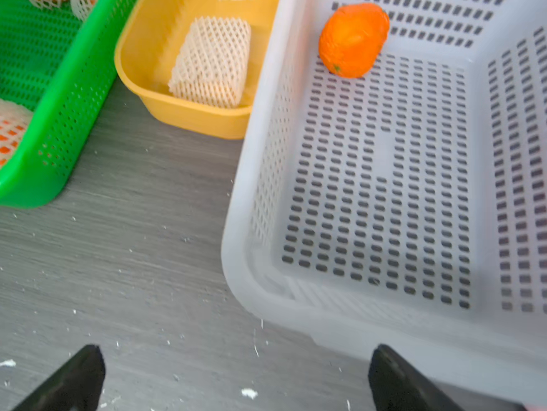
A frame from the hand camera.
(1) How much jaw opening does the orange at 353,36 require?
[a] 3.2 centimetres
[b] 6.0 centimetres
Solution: b
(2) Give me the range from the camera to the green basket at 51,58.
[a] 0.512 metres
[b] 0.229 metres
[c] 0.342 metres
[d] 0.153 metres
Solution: c
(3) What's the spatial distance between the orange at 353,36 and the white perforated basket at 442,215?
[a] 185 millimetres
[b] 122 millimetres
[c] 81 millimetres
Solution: a
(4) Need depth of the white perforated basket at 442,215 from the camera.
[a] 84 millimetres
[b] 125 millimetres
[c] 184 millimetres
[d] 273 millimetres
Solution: d
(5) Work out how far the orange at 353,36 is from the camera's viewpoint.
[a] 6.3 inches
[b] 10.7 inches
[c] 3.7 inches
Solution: b
